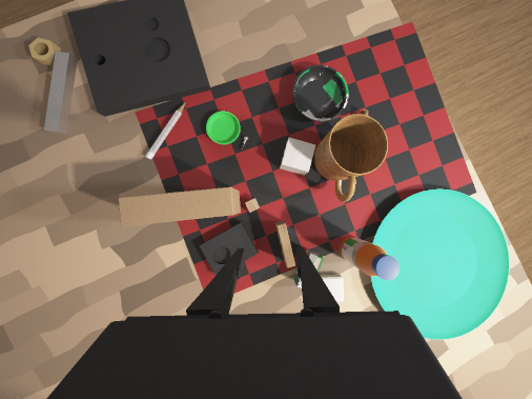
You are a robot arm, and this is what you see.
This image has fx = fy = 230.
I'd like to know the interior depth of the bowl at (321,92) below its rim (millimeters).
19 mm
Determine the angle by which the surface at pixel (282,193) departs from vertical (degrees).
90°
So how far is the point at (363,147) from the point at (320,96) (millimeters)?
119 mm
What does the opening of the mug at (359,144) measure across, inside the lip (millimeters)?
78 mm
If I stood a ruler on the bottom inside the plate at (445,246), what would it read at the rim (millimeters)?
17 mm
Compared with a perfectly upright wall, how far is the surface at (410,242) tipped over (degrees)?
90°
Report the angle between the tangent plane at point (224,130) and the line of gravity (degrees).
90°
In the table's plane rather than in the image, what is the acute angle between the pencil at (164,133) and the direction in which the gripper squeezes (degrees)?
57°
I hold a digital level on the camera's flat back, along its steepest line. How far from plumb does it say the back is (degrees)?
89°
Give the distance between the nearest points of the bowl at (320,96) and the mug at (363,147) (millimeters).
23 mm
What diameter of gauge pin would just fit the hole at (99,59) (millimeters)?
17 mm
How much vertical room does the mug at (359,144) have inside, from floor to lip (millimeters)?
97 mm
